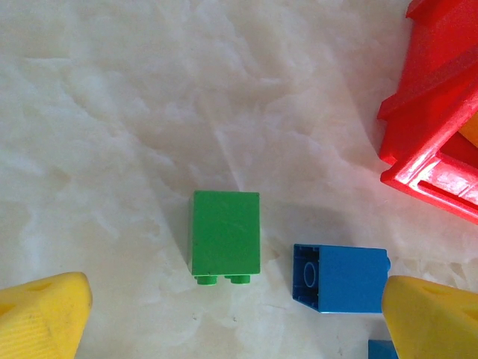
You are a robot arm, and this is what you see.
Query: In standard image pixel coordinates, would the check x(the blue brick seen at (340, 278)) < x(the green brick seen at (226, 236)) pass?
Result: no
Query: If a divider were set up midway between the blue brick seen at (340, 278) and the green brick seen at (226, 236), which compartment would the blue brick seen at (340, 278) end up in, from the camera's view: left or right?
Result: right
